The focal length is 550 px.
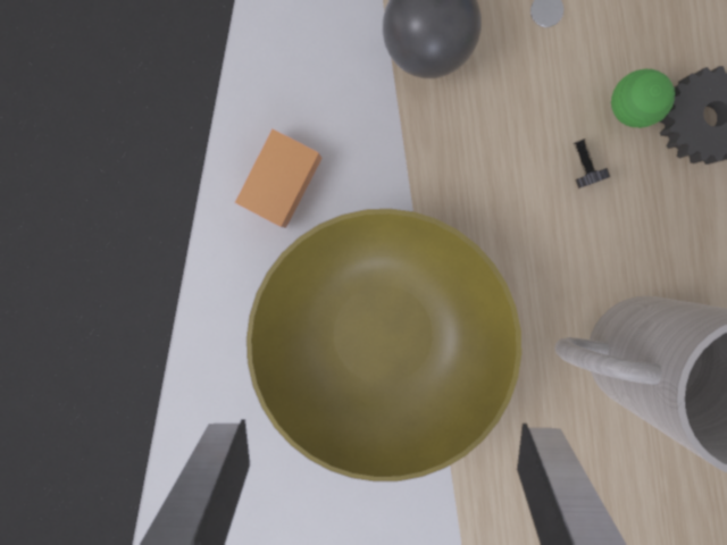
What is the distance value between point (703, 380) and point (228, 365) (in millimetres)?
296

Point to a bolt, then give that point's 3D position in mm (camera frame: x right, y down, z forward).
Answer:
[588,166], at (136, -64, 333)

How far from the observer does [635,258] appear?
34.5 cm

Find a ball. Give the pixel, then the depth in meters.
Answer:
(431, 34), 0.293 meters

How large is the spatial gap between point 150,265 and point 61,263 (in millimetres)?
168

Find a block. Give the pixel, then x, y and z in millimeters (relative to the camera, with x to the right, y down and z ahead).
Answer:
[278,178], at (-51, -57, 333)

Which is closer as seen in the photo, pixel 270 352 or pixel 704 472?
pixel 270 352

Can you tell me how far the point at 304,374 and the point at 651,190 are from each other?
24.4 centimetres

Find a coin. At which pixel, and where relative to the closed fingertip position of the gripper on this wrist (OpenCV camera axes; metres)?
(546,13), offset (0.109, -0.195, 0.228)

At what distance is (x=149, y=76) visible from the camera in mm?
1007

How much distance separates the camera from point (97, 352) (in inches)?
40.58

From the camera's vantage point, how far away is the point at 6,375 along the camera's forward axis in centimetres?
103.9

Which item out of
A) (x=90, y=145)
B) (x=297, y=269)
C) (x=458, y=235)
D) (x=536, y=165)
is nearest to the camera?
(x=458, y=235)

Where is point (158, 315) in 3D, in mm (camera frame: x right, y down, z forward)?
(-381, 79, 1024)

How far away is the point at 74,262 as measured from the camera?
3.365 feet

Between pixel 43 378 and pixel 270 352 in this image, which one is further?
pixel 43 378

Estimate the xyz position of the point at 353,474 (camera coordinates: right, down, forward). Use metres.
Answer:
(-0.005, 0.113, 0.310)

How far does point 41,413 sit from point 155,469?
835 millimetres

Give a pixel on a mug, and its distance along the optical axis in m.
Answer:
(667, 371), 0.253 m

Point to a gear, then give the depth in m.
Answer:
(691, 117), 0.328 m

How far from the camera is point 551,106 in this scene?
34.4 centimetres

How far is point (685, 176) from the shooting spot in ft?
1.123

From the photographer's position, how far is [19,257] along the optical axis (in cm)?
102.9
